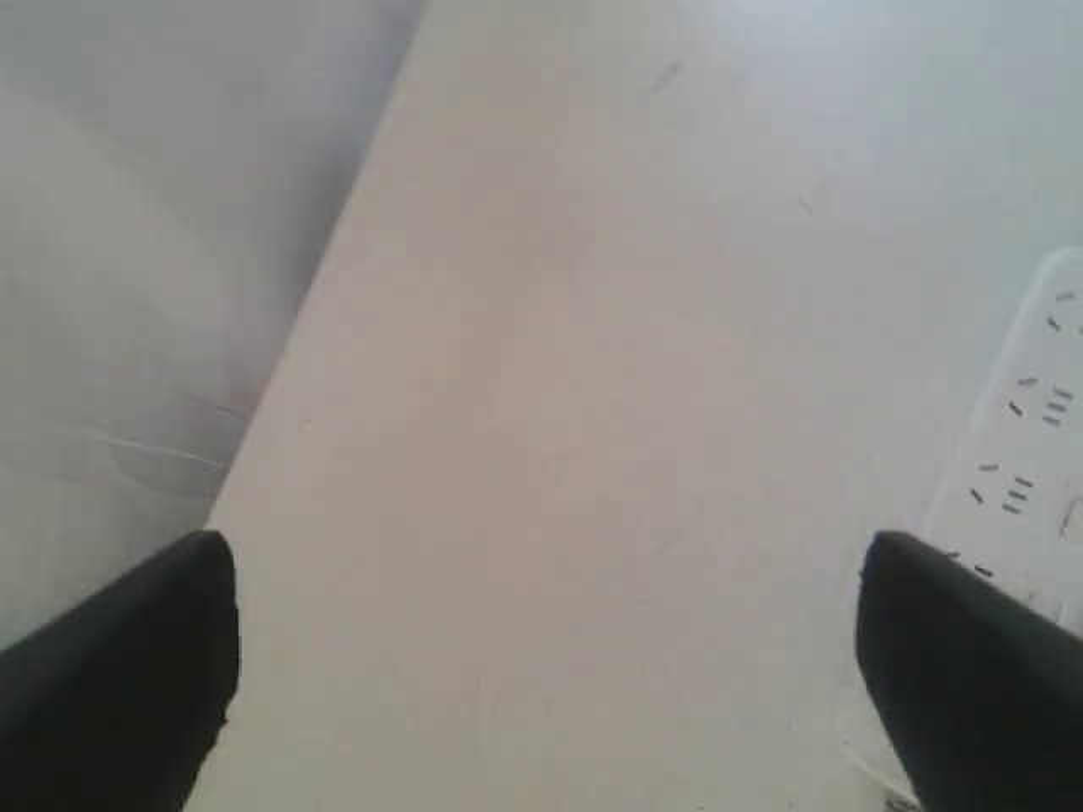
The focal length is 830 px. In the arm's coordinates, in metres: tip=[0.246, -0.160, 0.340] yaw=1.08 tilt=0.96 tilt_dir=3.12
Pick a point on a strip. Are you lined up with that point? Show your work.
Strip: pixel (1033, 440)
Where the gripper would land if lowered vertically: (943, 725)
Error right in the picture ≈ 0.063 m
Error up in the picture ≈ 0.118 m
Picture right, in the arm's axes = (cos(yaw), sin(yaw)) = (cos(1.08), sin(1.08)) = (0.471, 0.882)
Picture up, in the arm's axes = (-sin(yaw), cos(yaw)) = (-0.882, 0.471)
Move = error right * picture right + error up * picture up = 0.063 * (0.471, 0.882) + 0.118 * (-0.882, 0.471) = (-0.074, 0.111) m
Target = tip + move = (0.246, -0.160) + (-0.074, 0.111) = (0.172, -0.049) m
Distance to move = sqrt((-0.074)^2 + 0.111^2) = 0.133 m
Lined up (within 0.02 m)? 0.133 >= 0.02, so no
